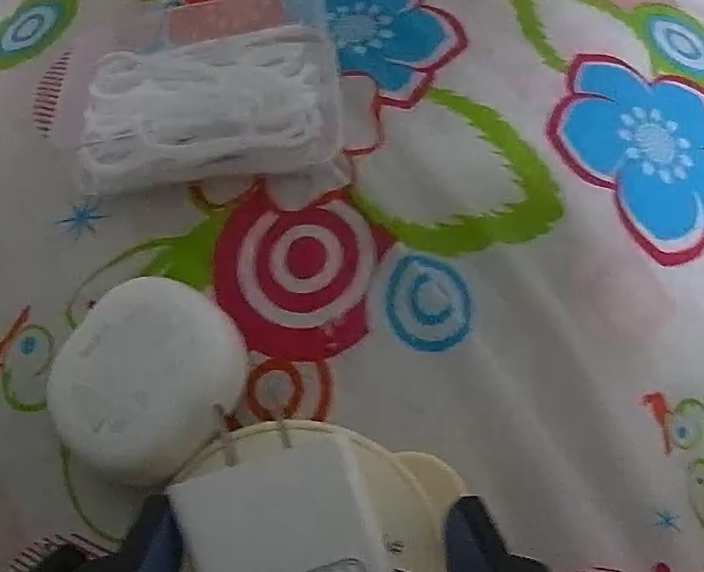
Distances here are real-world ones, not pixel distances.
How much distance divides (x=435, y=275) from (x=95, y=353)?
9.4 centimetres

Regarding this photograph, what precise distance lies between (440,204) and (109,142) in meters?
0.10

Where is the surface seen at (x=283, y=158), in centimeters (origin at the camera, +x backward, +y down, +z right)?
(-16.2, -3.8, -1.9)

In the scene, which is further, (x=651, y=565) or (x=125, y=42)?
(x=125, y=42)

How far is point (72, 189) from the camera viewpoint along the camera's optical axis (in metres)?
0.17

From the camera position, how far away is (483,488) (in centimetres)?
13.4

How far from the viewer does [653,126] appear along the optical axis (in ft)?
0.58

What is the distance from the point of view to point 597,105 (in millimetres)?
179

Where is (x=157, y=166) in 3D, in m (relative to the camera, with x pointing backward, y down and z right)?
(-0.160, -0.037, -0.057)

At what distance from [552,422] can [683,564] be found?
0.191 feet

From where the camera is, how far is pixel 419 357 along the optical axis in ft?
0.48

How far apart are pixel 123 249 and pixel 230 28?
0.319 feet

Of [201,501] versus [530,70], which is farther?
[530,70]

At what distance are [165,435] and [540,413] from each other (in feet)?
0.32

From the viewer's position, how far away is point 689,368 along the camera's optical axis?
5.65 inches

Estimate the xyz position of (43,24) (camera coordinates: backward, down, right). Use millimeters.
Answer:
(-211, -126, -136)

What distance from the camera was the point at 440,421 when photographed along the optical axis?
0.14 metres

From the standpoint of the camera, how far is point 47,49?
0.20 m

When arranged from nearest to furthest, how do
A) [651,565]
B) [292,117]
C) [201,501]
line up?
[201,501] < [651,565] < [292,117]

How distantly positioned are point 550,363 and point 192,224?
111 millimetres

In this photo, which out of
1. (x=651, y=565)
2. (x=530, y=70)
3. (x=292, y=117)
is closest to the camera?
(x=651, y=565)

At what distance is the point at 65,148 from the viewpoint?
0.18 meters

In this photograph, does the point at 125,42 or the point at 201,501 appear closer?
the point at 201,501
